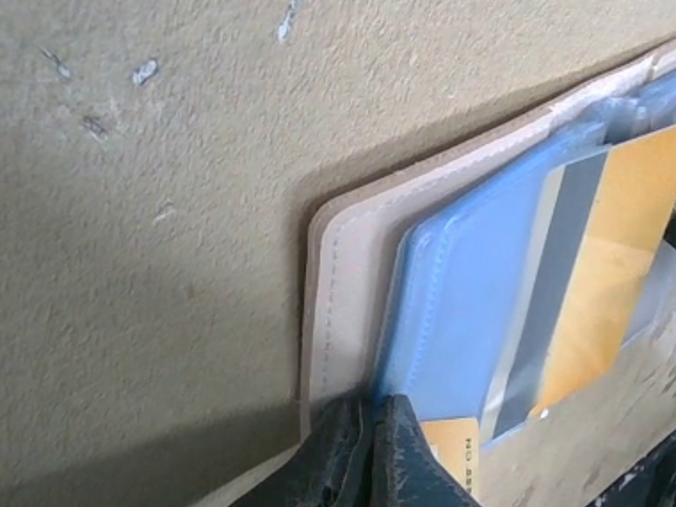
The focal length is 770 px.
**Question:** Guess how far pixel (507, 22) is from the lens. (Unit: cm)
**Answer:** ~13.2 cm

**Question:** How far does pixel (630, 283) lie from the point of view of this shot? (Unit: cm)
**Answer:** ~20.8 cm

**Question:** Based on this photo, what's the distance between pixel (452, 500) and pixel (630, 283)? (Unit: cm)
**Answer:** ~13.9 cm

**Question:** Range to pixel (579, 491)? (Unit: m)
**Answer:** ~0.318 m

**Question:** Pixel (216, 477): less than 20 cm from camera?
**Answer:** yes

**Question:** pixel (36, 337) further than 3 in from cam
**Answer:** yes

